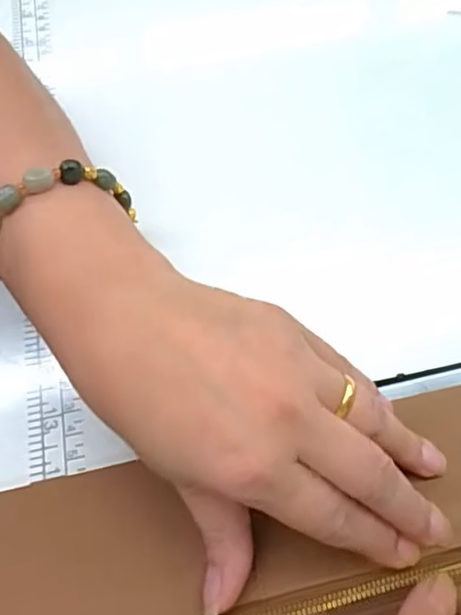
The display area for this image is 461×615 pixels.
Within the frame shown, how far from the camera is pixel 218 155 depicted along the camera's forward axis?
0.537 metres

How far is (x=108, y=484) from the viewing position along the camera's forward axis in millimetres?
254

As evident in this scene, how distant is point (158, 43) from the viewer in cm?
44.6

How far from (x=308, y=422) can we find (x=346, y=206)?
0.386m

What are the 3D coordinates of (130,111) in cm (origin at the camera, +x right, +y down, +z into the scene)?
(-9.3, -18.3, 50.7)

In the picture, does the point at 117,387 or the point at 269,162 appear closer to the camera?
the point at 117,387

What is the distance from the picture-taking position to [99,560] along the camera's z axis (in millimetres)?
243

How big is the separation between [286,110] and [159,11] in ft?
0.461

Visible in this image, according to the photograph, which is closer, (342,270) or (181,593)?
(181,593)

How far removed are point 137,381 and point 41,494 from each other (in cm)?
7.7

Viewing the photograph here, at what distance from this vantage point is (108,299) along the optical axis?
0.715ft

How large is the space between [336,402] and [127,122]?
15.14 inches

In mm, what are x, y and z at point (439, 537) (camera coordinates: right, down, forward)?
(84, 90, 243)

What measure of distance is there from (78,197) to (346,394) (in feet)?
0.449

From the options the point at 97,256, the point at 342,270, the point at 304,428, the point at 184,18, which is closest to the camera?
the point at 304,428

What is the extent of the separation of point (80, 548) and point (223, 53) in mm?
374

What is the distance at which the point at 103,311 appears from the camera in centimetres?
21.6

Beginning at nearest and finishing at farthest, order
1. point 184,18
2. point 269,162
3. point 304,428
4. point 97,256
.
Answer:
point 304,428, point 97,256, point 184,18, point 269,162

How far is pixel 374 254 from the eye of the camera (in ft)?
1.898

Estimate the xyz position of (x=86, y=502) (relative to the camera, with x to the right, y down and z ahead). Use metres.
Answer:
(-0.059, 0.078, 0.251)

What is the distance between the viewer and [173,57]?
1.501ft

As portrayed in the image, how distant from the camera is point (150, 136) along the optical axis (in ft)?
1.723
